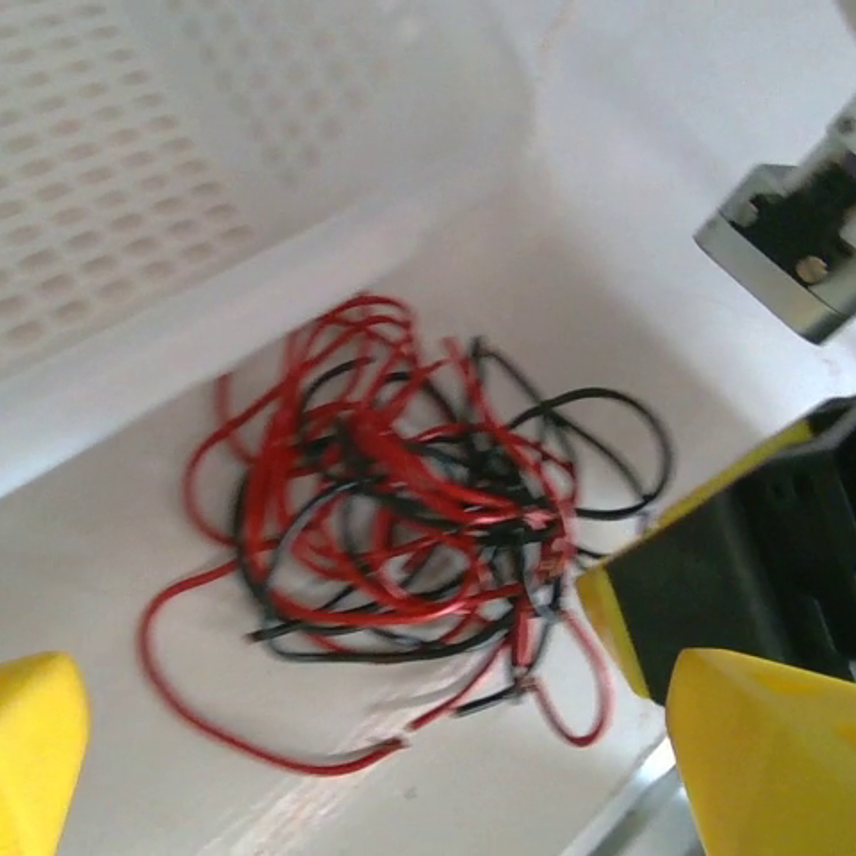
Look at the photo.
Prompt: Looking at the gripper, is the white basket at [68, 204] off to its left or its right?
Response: Left

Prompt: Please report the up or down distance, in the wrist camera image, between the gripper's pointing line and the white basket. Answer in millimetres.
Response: Up: 39 mm

